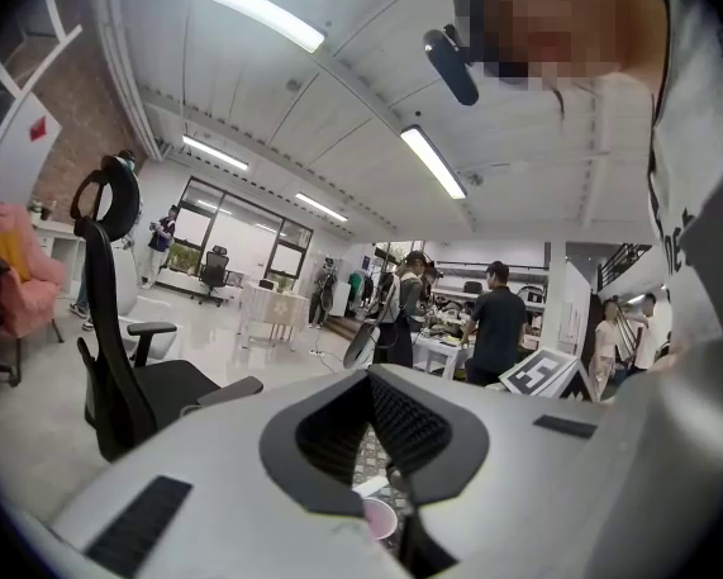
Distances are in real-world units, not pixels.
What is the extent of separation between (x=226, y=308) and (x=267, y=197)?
262.8 centimetres

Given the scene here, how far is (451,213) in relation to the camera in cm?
300.3

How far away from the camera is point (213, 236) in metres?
3.414

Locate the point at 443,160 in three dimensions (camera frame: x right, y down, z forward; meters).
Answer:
(0.793, -1.222, 1.521)

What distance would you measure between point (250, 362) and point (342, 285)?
330.8cm

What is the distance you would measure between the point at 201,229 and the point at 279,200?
1.854 meters

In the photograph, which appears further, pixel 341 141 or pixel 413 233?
pixel 413 233

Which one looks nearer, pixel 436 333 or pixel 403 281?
pixel 403 281

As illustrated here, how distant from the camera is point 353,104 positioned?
1414 mm

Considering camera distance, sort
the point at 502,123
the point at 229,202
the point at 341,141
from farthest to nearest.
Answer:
the point at 229,202 > the point at 341,141 > the point at 502,123

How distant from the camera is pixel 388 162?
87.45 inches

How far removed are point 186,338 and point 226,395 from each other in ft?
6.528

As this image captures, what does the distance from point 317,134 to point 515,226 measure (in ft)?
11.094

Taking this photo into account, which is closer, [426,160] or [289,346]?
[426,160]

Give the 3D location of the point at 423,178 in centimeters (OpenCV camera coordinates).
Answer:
(86.9, -153.7, 234.5)

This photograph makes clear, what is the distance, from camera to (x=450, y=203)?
2450 millimetres

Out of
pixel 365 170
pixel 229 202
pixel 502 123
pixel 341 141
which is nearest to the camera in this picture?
pixel 502 123

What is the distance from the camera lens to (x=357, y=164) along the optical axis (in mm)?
2392

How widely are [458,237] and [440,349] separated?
8.966 feet

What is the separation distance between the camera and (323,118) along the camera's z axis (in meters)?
1.660

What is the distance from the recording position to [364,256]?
533.6cm

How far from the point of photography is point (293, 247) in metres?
4.346

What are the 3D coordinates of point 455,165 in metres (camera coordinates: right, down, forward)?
(1.132, -1.471, 1.900)
